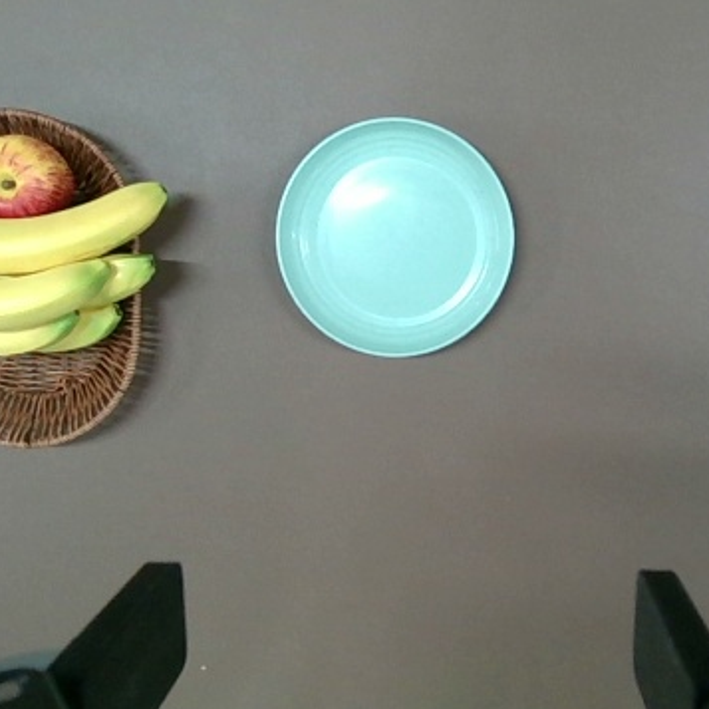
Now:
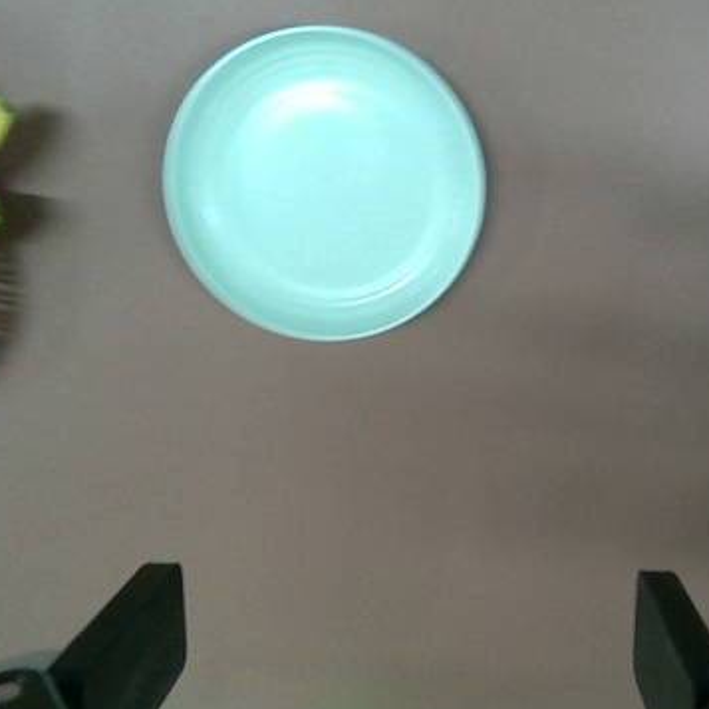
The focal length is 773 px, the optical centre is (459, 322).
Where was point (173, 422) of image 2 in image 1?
[277, 440]
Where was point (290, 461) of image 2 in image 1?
[372, 470]
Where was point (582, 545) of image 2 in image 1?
[625, 537]
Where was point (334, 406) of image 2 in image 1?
[406, 419]
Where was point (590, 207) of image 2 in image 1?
[599, 241]
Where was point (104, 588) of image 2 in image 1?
[216, 597]
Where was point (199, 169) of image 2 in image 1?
[299, 230]
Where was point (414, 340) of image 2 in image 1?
[468, 358]
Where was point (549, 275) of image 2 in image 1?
[572, 297]
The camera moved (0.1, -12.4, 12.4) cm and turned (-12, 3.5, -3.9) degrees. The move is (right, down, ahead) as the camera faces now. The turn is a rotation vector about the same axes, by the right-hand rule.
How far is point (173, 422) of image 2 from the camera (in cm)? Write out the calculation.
Match in image 1: (277, 440)
Lens distortion: small
Without the rotation = (277, 440) rotated by (12, -3.5, 3.9) degrees = (226, 263)
Disparity in y = 263 − 422 = -159 px
Pixels from centre = 263 − 322 = -59 px
Depth = (focal length × move down − pixels from centre × move ahead) / disparity = (773 × (-12.4) − (-59) × 12.4) / (-159) = (-9585.2 − (-731.6)) / (-159) = -8853.6 / (-159) = 55.7 cm
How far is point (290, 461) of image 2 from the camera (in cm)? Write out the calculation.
Match in image 1: (372, 470)
Lens distortion: small
Without the rotation = (372, 470) rotated by (12, -3.5, 3.9) degrees = (321, 299)
Disparity in y = 299 − 461 = -162 px
Pixels from centre = 299 − 322 = -23 px
Depth = (focal length × move down − pixels from centre × move ahead) / disparity = (773 × (-12.4) − (-23) × 12.4) / (-162) = (-9585.2 − (-285.2)) / (-162) = -9300 / (-162) = 57.4 cm
